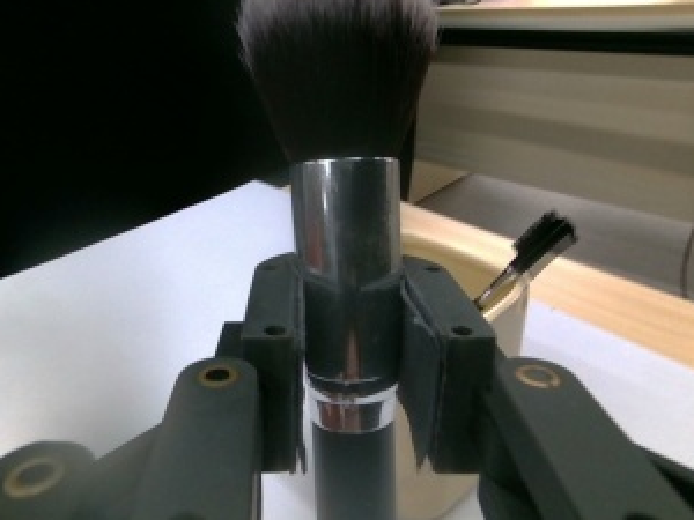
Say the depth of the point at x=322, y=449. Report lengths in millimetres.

That's 89 mm.

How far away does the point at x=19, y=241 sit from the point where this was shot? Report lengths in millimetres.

Around 714 mm.

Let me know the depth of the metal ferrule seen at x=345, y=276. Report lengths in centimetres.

The camera is 8.3 cm from the metal ferrule seen at x=345, y=276.

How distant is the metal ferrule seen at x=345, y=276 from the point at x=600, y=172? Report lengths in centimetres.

My estimate is 148.4 cm.

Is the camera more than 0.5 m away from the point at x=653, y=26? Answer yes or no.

yes

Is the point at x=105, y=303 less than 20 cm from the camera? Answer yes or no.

no

